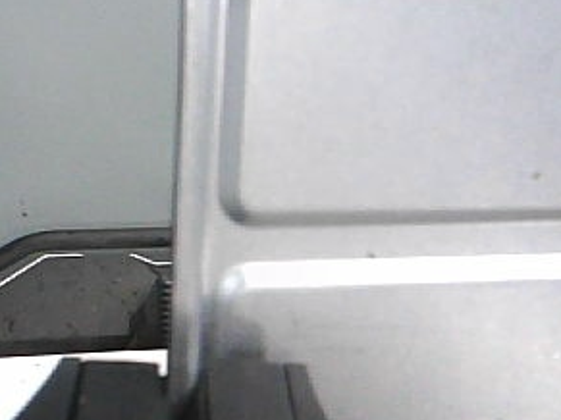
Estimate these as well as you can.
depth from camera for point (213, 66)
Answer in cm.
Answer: Around 11.3cm
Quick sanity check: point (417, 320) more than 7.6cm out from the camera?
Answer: Yes
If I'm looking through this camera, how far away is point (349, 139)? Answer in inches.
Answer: Around 4.8in
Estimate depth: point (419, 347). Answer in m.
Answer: Around 0.131m
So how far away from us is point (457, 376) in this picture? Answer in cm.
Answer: Around 13.4cm
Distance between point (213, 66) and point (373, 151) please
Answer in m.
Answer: Around 0.024m
